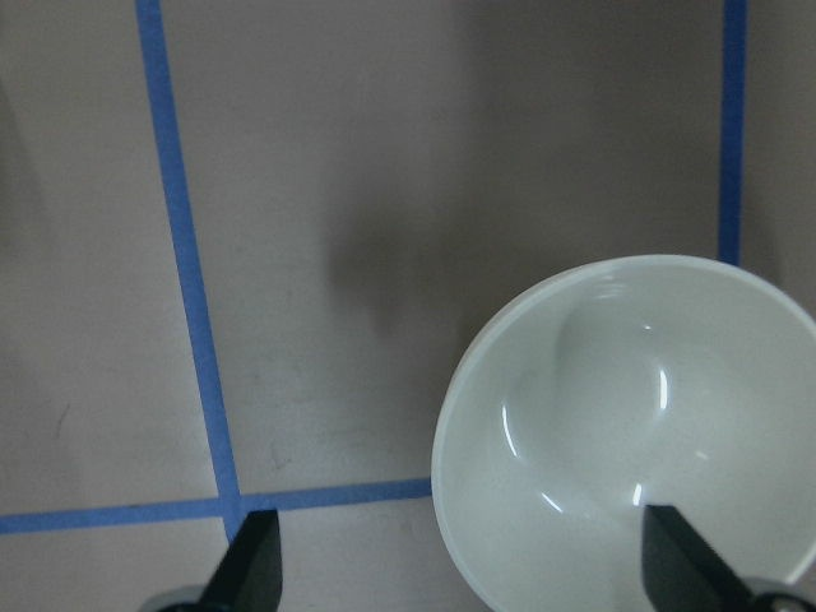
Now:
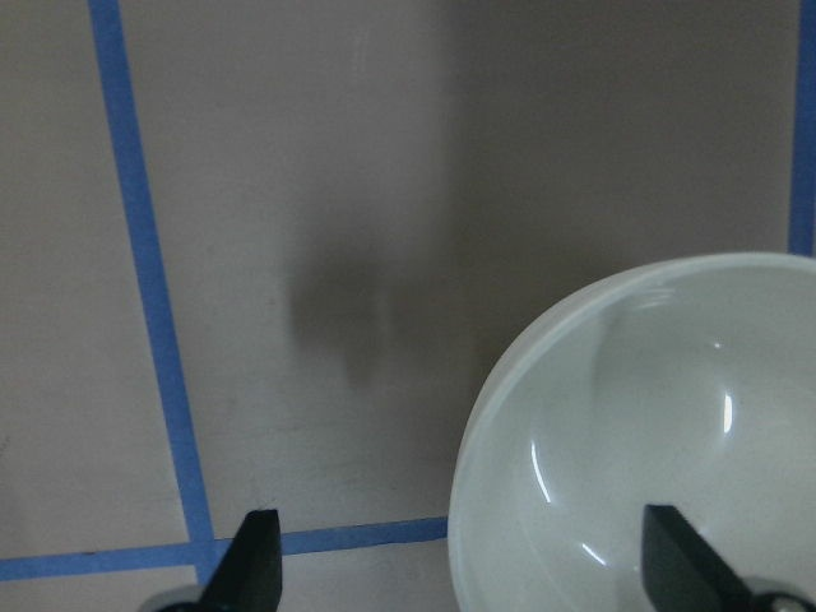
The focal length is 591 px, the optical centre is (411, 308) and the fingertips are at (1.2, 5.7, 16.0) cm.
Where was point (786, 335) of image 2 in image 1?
[713, 325]
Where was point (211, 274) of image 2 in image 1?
[239, 270]
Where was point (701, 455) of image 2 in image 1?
[647, 425]
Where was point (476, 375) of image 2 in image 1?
[457, 354]
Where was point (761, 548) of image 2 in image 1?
[697, 502]
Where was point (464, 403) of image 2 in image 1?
[447, 379]
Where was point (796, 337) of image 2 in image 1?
[721, 326]
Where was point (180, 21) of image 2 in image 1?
[217, 61]
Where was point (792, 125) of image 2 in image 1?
[722, 149]
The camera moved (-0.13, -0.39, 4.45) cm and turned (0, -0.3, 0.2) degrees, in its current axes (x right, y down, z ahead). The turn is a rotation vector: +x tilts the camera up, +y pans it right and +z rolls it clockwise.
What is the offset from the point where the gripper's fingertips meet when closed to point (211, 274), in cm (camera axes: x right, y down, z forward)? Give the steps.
In image 1: (239, 270)
Lens distortion: small
Without the rotation = (239, 270) rotated by (0, 0.3, -0.2) degrees = (242, 271)
Disparity in x = 242 - 211 = 31 px
Pixels from centre = 242 - 411 = -169 px
Depth = (focal length · move right - pixels from centre · move ahead) / disparity = (591 · (-0.13) - (-169) · 4.45) / 31 = (-76.83 - (-752.05)) / 31 = 675.22 / 31 = 21.8 cm
Right of the camera = (x - centre x) · depth / focal length = (211 - 411) · 21.8 / 591 = -7.4 cm
Down from the camera = (y - centre y) · depth / focal length = (274 - 308) · 21.8 / 591 = -1.3 cm
From the fingertips = (right, down, depth) - fingertips = (-7.4, -1.3, 21.8) - (1.2, 5.7, 16.0) = (-8.6, -7.0, 5.8) cm
Would the fingertips close on that exact spot? no
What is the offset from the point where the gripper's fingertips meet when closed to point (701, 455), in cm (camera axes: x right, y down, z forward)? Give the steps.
In image 1: (647, 425)
Lens distortion: small
Without the rotation = (647, 425) rotated by (0, 0.3, -0.2) degrees = (651, 424)
Disparity in x = 651 - 701 = -50 px
Pixels from centre = 651 - 411 = 240 px
Depth = (focal length · move right - pixels from centre · move ahead) / disparity = (591 · (-0.13) - 240 · 4.45) / (-50) = (-76.83 - 1068) / (-50) = -1144.83 / (-50) = 22.9 cm
Right of the camera = (x - centre x) · depth / focal length = (701 - 411) · 22.9 / 591 = 11.2 cm
Down from the camera = (y - centre y) · depth / focal length = (455 - 308) · 22.9 / 591 = 5.7 cm
From the fingertips = (right, down, depth) - fingertips = (11.2, 5.7, 22.9) - (1.2, 5.7, 16.0) = (10.0, 0.0, 6.9) cm
Would the fingertips close on that exact spot? no
